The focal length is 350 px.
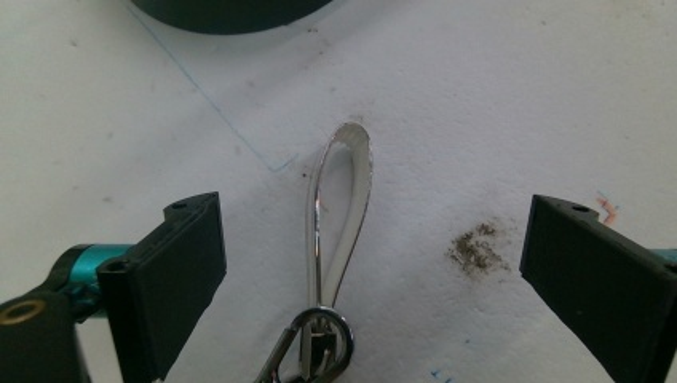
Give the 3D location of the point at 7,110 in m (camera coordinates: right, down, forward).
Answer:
(-0.160, -0.039, 0.167)

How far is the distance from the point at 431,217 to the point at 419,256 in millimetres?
17

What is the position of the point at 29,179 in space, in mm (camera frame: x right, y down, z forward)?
(-140, -6, 155)

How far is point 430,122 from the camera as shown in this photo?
15.5 centimetres

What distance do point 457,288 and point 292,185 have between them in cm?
7.8

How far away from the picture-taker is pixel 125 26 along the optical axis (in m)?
0.179

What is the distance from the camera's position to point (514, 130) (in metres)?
0.152

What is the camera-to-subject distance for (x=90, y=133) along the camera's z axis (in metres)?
0.161

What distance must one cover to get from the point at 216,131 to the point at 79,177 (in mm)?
64

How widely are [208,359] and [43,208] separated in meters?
0.100

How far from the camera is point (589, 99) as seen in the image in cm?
15.4

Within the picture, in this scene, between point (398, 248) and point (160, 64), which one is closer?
point (398, 248)

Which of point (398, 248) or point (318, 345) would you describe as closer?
point (318, 345)

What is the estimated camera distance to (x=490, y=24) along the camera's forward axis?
0.554 ft

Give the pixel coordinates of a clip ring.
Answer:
[321, 350]

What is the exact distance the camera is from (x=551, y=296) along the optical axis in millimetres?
88

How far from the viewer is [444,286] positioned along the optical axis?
13.3 cm

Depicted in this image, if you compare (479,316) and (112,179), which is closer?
(479,316)
